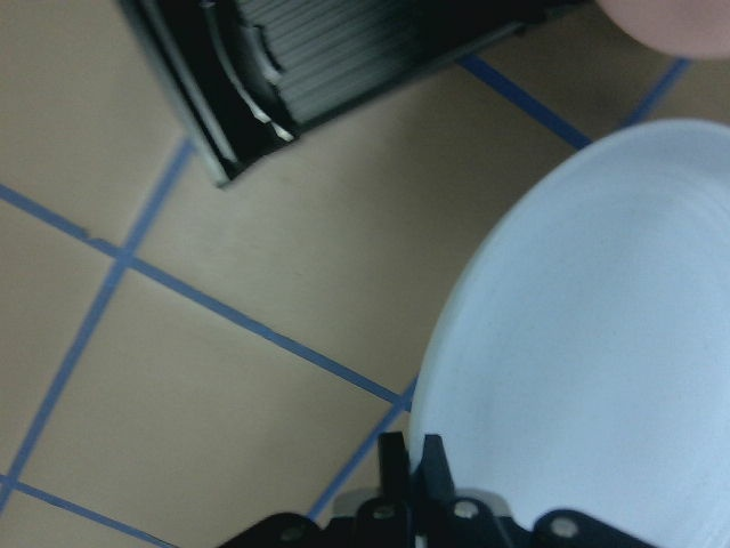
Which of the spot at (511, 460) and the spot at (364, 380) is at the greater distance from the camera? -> The spot at (364, 380).
